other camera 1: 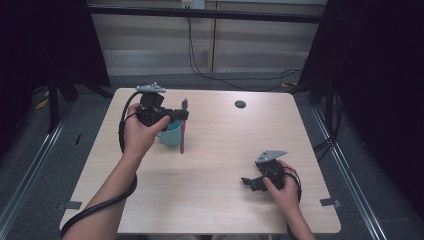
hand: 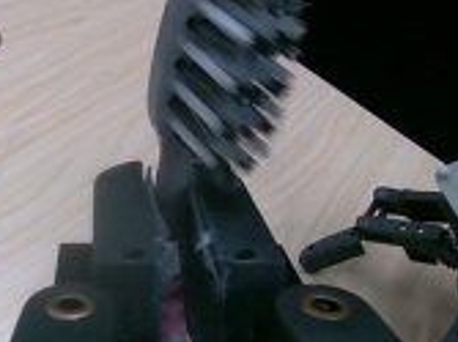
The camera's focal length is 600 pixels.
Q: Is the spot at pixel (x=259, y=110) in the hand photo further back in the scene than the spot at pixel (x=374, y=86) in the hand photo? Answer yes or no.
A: No
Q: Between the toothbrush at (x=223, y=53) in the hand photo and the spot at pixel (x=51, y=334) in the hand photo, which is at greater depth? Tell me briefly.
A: Looks like the toothbrush at (x=223, y=53) in the hand photo.
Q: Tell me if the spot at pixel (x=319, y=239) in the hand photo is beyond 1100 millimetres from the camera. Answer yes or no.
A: No
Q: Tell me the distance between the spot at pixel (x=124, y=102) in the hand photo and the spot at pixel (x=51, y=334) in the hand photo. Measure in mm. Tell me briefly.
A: I get 404 millimetres.
